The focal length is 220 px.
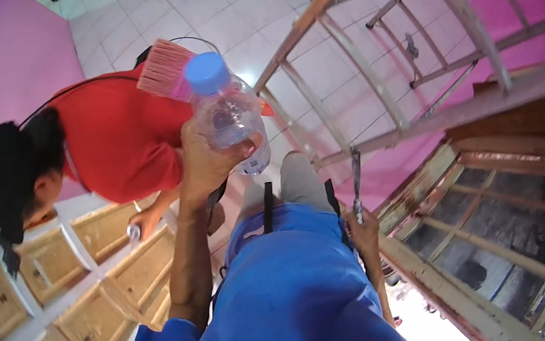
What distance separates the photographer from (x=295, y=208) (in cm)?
52.7

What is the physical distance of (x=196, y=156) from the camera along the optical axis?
0.236 m

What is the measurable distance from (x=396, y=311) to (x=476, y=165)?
106.7 cm

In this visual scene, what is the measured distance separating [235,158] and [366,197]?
911 mm

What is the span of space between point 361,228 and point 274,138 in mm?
910

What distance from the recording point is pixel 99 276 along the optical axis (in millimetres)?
488

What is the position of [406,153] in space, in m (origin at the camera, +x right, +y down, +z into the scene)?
(0.723, -0.089, 1.034)

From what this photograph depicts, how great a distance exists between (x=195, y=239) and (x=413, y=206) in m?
0.872

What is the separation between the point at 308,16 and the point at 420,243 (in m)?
1.244

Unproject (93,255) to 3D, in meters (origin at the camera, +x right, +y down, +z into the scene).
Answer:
(-0.607, 0.288, 0.522)

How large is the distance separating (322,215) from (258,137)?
13.26 inches

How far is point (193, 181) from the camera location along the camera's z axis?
0.789ft

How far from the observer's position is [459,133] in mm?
746

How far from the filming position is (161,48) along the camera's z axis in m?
0.182

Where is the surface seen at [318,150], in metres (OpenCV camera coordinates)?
(0.262, -0.111, 1.233)

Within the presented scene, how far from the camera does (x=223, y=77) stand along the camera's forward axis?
151mm

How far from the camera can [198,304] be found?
284 millimetres

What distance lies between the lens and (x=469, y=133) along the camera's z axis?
2.445ft
